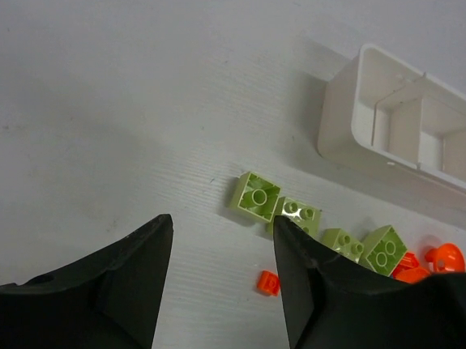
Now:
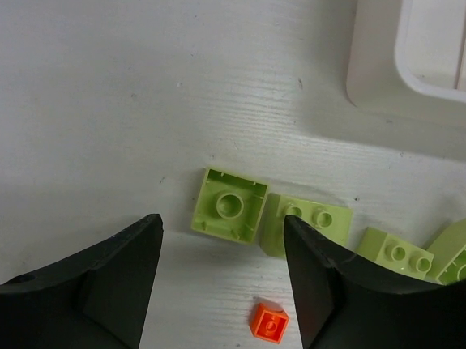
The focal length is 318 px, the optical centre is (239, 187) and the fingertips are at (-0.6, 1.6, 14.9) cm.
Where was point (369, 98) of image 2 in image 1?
[332, 150]
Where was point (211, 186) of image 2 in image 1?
[251, 183]
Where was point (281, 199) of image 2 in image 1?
[285, 199]
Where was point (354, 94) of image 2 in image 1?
[322, 149]
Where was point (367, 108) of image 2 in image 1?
[328, 157]
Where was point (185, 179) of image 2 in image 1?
[227, 181]
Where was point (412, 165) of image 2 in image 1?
[349, 195]
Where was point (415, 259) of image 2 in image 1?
[354, 245]
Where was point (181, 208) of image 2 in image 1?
[223, 198]
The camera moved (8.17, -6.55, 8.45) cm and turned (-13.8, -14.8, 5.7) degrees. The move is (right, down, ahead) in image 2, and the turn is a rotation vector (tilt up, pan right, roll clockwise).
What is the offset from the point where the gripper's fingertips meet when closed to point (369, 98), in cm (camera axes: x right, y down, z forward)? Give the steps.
In image 1: (332, 150)
Lens distortion: small
Corrected for the turn = (332, 150) rotated by (13.8, 14.8, -5.7) degrees = (432, 42)
Parallax in x = 432 - 369 = 63 px
Pixels from centre = 432 - 239 = 193 px
Depth = (focal length * move right - pixels from centre * move ahead) / parallax = (318 * 8.17 - 193 * 8.45) / 63 = (2598.06 - 1630.85) / 63 = 967.21 / 63 = 15.4 cm
Right of the camera = (x - centre x) * depth / focal length = (369 - 239) * 15.4 / 318 = 6.3 cm
Down from the camera = (y - centre y) * depth / focal length = (98 - 187) * 15.4 / 318 = -4.3 cm
From the fingertips = (right, down, depth) - fingertips = (6.3, -4.3, 15.4) - (-0.6, 1.6, 14.9) = (6.9, -5.9, 0.5) cm
If I closed now, would that point be between the fingertips? no
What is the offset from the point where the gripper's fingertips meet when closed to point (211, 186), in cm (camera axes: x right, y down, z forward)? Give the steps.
In image 1: (251, 183)
Lens distortion: small
Corrected for the turn = (251, 183) rotated by (13.8, 14.8, -5.7) degrees = (334, 97)
Parallax in x = 334 - 211 = 123 px
Pixels from centre = 334 - 239 = 95 px
Depth = (focal length * move right - pixels from centre * move ahead) / parallax = (318 * 8.17 - 95 * 8.45) / 123 = (2598.06 - 802.75) / 123 = 1795.31 / 123 = 14.6 cm
Right of the camera = (x - centre x) * depth / focal length = (211 - 239) * 14.6 / 318 = -1.3 cm
Down from the camera = (y - centre y) * depth / focal length = (186 - 187) * 14.6 / 318 = 0.0 cm
From the fingertips = (right, down, depth) - fingertips = (-1.3, 0.0, 14.6) - (-0.6, 1.6, 14.9) = (-0.7, -1.6, -0.3) cm
If I closed now, would that point be between the fingertips? maybe
